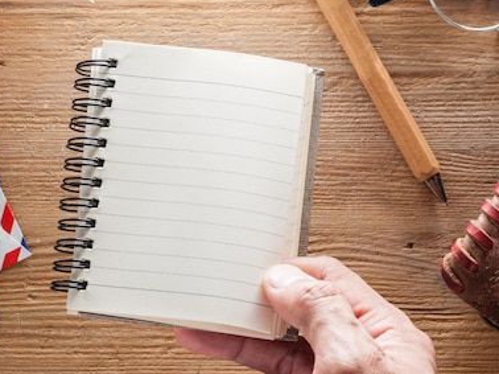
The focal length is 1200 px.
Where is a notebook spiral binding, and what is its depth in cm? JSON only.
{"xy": [81, 175], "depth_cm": 53.2}
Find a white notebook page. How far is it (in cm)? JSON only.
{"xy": [197, 187], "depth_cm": 51.5}
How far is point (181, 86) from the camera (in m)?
0.518
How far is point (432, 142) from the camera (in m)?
0.568
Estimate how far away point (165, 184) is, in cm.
51.6
